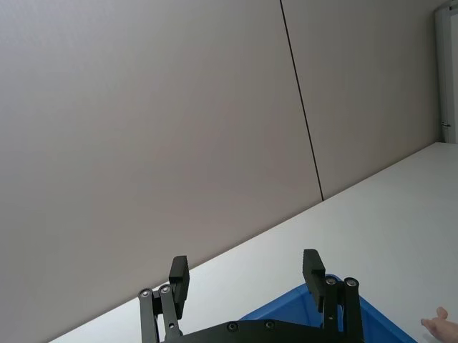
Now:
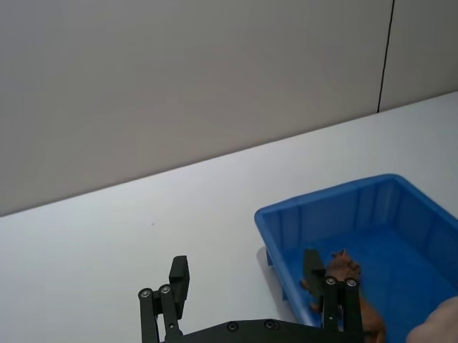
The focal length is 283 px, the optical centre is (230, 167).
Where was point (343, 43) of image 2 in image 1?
[274, 154]
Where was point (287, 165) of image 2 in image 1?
[247, 271]
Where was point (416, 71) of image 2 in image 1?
[344, 160]
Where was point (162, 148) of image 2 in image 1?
[128, 277]
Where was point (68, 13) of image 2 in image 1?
[32, 180]
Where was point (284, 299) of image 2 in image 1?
out of view
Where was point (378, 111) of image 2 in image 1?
[323, 199]
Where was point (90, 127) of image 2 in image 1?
[56, 272]
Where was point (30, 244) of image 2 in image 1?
out of view
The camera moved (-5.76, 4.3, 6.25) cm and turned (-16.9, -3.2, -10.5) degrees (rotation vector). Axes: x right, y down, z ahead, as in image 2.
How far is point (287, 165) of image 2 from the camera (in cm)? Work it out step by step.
Same point in image 1: (247, 271)
Lens distortion: small
With the camera's turn undone = (247, 271) rotated by (16.9, 3.2, 10.5) degrees = (251, 186)
Shift in x = 251 - 287 = -36 px
Pixels from centre = 251 - 230 = 21 px
Depth = (focal length * move right - pixels from centre * move ahead) / shift = (283 * (-5.76) - 21 * 6.25) / (-36) = (-1630.08 - 131.25) / (-36) = -1761.33 / (-36) = 48.9 cm
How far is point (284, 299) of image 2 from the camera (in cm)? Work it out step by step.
Same point in image 1: out of view, so can't triangulate
Depth by eye ~ 28.7 cm
